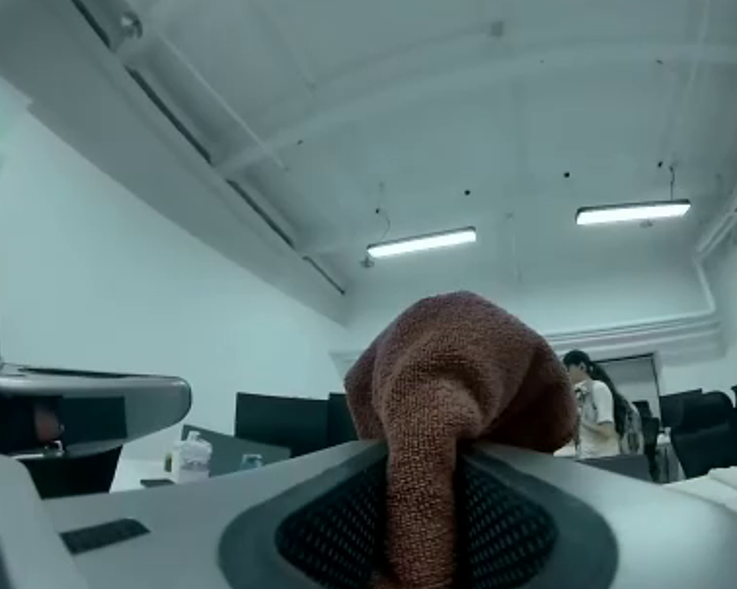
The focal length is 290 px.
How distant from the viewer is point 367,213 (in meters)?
3.44

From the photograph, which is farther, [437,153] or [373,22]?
[437,153]

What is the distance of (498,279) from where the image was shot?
3610mm

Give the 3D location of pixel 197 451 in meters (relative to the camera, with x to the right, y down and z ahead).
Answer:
(-0.470, 0.412, 0.708)

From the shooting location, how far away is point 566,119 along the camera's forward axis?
1915mm

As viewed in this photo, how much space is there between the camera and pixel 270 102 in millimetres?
2308

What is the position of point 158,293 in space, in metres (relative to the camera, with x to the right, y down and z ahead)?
(-1.677, -0.007, 2.184)

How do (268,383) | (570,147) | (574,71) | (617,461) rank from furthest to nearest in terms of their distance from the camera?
(268,383)
(570,147)
(574,71)
(617,461)

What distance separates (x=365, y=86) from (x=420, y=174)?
102.6 cm

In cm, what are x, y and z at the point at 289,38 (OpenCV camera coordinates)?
(-66.4, -187.1, 178.5)

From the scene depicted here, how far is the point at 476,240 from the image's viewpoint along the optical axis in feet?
11.21

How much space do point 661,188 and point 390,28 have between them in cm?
313.2

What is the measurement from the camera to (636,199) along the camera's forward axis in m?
2.36

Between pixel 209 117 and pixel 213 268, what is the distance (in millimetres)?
1434

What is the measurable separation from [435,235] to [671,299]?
9.714ft

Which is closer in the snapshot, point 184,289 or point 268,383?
point 184,289

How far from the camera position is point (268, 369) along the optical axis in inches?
122.62

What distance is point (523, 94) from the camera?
6.076ft

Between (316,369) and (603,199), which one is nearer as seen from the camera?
(603,199)

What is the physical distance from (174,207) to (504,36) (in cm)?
309.6

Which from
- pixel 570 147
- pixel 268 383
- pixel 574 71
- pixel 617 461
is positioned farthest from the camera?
pixel 268 383

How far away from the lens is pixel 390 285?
4.49 metres

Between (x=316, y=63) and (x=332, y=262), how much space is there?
283.7 cm
